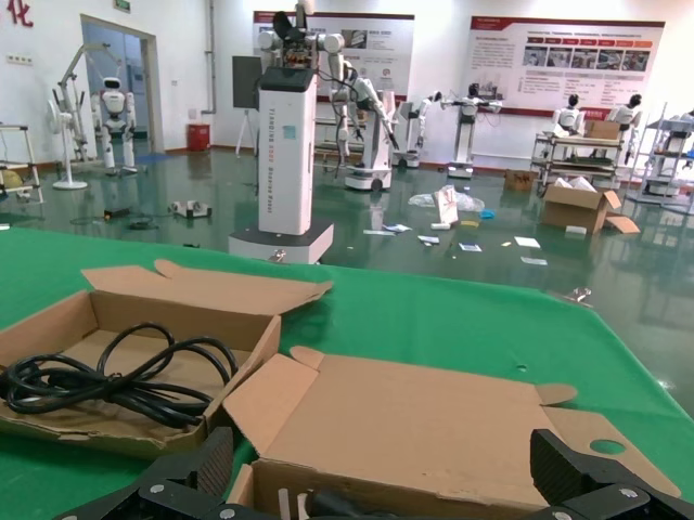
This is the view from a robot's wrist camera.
<question>point column 431, row 93 further from lens than point column 30, row 20
Write 1 for yes and 0 for no.</question>
<answer>1</answer>
<question>Point column 75, row 209 closer than point column 411, row 102? Write 1 for yes and 0 for no.</question>
<answer>1</answer>
<question>Can you tell how far point column 397, row 112 is from the camera? I need it in feet.</question>
<answer>21.6</answer>
<question>how far apart point column 75, row 209 and point column 411, row 102
I need it in feet.</question>
<answer>15.6</answer>
<question>Depth of point column 664, row 228 from the viewer? I need it in feet.</question>
<answer>15.5</answer>
<question>Checking: how far is point column 200, row 82 from my camera right now? I need it in feet.</question>
<answer>22.4</answer>
